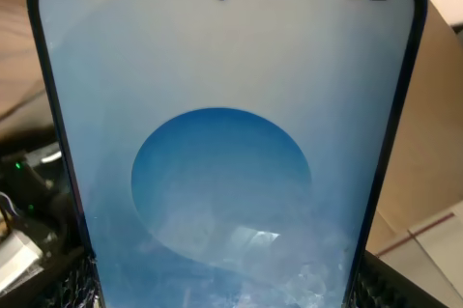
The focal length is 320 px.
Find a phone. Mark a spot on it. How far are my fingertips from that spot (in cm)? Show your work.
Where the fingertips would meet: at (222, 264), depth: about 9.5 cm
Phone: at (226, 81), depth: about 6.8 cm
Ahead = object depth - fingertip depth = 6.8 - 9.5 = -2.7 cm
Right of the fingertips: about 0.1 cm
Down from the fingertips: about -4.9 cm
Straight-line distance = sqrt(ahead^2 + right^2 + down^2) = sqrt((-2.7)^2 + 0.1^2 + (-4.9)^2) = 5.6 cm
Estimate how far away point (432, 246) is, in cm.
265.9
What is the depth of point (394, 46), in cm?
6.3
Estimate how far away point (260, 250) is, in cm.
8.5
